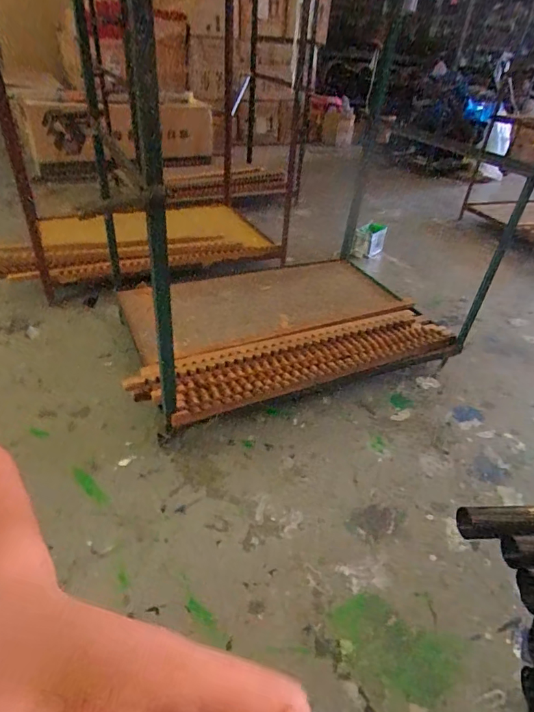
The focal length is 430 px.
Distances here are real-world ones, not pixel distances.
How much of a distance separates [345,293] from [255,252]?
1.356 feet

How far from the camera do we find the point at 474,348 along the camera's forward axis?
148.5 cm

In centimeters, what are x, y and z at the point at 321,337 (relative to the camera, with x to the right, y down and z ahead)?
(15.8, -5.2, 125.1)

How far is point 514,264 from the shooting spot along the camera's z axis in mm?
2023

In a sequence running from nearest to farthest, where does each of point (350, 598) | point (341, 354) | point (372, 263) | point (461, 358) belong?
point (350, 598) → point (341, 354) → point (461, 358) → point (372, 263)

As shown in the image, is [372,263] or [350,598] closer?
[350,598]

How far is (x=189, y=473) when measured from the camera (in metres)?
1.053

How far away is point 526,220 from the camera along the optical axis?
205.1cm

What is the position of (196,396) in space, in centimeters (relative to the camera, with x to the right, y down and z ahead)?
(-16.9, 9.7, 103.6)

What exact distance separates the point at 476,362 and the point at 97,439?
1.199m

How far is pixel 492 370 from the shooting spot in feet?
4.680

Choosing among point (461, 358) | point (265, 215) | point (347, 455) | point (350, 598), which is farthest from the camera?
point (265, 215)

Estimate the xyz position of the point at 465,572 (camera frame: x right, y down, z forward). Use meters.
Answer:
(0.412, 0.449, 0.877)

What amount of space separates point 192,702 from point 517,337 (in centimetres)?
170.6

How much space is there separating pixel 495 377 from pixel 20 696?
1528mm

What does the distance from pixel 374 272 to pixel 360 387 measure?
865 millimetres

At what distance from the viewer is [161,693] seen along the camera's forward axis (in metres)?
0.124

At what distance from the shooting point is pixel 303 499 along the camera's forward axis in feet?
3.270

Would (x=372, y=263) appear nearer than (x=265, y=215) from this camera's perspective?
Yes

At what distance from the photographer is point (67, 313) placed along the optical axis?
4.700 feet

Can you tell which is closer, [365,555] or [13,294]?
[365,555]

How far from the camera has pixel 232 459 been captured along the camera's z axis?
107.7 centimetres

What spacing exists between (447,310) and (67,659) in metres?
1.684
